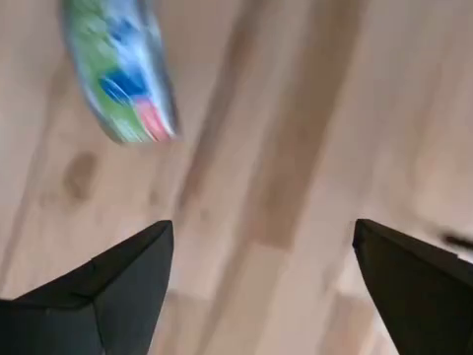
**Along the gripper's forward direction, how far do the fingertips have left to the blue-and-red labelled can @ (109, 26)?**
4.6 centimetres.

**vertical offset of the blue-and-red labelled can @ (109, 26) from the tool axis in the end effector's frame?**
6.8 centimetres up.

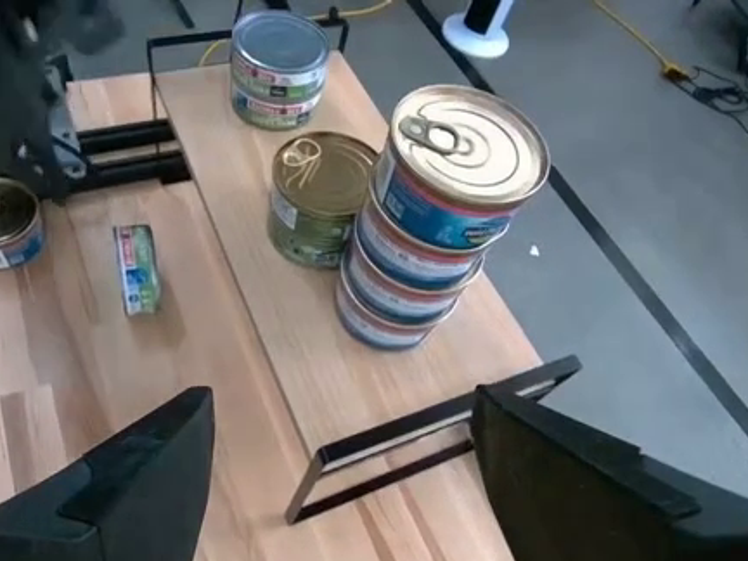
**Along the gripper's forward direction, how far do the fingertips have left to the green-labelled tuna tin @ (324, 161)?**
33.2 centimetres.

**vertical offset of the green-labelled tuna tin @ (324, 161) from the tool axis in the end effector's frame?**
1.5 centimetres up.

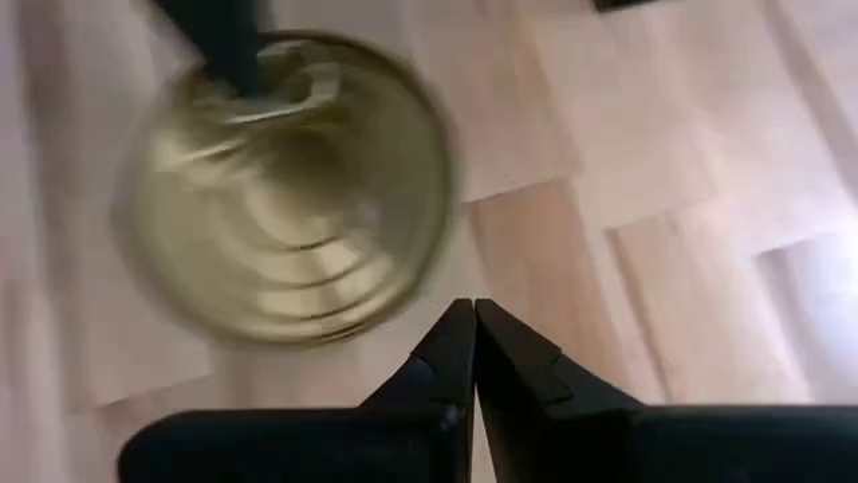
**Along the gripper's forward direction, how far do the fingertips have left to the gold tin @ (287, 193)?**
4.2 centimetres.

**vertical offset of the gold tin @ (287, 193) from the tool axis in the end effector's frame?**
2.1 centimetres up.

